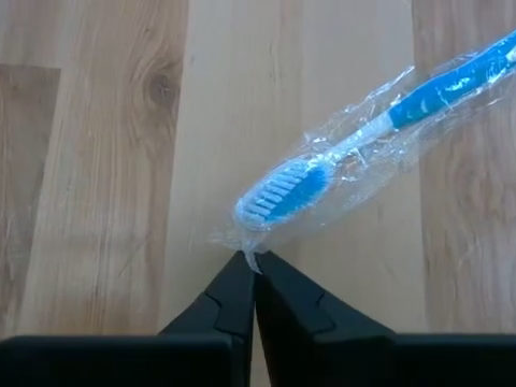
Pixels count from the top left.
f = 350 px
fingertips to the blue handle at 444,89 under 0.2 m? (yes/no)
yes
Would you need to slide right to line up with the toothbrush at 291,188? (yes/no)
yes
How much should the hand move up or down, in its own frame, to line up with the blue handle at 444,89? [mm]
up by 49 mm
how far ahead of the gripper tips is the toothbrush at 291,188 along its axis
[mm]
13 mm
